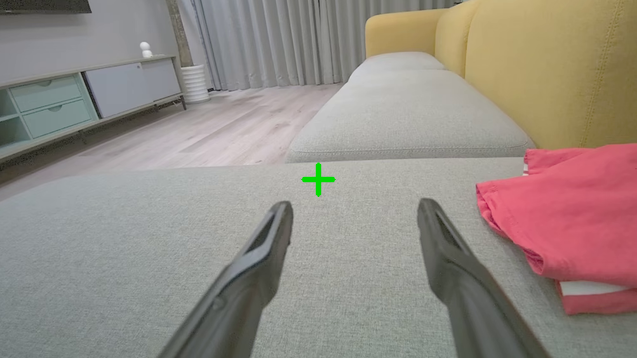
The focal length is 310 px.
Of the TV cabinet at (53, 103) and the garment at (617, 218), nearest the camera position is the garment.
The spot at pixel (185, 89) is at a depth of 319 centimetres.
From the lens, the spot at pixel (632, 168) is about 24 centimetres away.
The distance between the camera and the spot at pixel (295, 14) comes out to 353 centimetres.
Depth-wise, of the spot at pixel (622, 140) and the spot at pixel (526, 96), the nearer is the spot at pixel (622, 140).
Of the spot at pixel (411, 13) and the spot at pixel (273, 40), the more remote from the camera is the spot at pixel (273, 40).
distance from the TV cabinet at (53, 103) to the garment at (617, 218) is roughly 257 centimetres
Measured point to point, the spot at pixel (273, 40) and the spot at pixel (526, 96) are 347 centimetres apart.
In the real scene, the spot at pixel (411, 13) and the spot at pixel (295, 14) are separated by 151 centimetres, point to point.
